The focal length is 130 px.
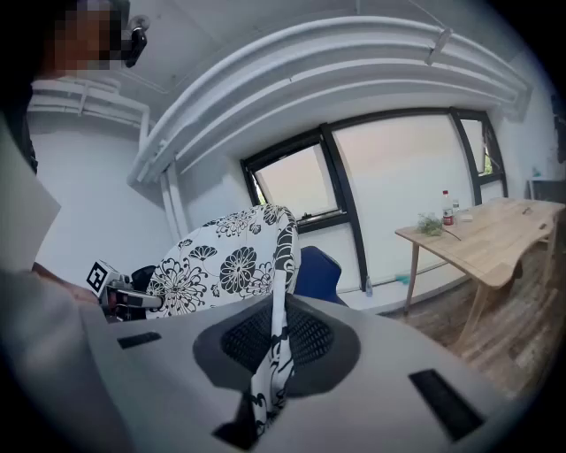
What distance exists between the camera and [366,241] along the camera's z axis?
1066 millimetres

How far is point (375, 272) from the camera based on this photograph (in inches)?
42.56

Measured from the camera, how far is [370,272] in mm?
1093

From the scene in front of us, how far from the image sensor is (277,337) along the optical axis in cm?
9.4
